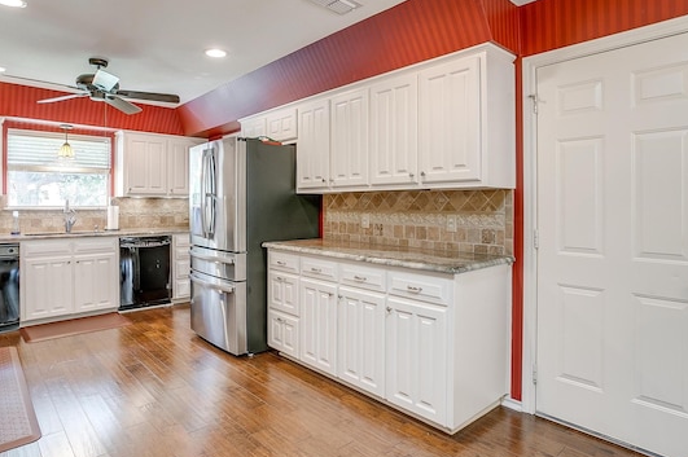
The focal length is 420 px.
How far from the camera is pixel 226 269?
3746mm

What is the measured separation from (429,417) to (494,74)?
83.3 inches

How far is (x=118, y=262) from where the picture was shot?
515 cm

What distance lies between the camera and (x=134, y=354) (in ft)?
12.4

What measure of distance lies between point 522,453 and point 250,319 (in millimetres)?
2304

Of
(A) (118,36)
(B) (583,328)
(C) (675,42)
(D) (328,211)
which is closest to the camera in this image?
(C) (675,42)

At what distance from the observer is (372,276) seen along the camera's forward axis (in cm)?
284

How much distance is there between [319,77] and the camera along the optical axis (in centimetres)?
361

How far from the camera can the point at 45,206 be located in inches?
203

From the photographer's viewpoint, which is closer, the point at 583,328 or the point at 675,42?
the point at 675,42

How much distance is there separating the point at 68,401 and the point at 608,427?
340 centimetres

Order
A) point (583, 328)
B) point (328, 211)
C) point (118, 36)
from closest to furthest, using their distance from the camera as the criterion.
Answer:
point (583, 328) < point (118, 36) < point (328, 211)

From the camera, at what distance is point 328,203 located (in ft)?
13.6

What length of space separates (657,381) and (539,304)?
26.7 inches

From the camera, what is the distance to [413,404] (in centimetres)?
262

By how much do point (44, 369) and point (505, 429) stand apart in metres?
3.51

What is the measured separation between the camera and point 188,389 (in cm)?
308

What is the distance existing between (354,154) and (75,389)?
2.73 m

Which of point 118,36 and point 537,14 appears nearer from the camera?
point 537,14

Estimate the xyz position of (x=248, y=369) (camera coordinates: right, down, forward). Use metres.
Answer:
(-0.79, 1.16, 3.47)

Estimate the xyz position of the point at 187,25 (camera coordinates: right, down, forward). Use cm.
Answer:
(-120, -156, 310)

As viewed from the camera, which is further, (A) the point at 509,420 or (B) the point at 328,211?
(B) the point at 328,211

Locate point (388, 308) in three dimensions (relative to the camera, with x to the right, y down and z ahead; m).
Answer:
(0.28, 0.52, 2.74)
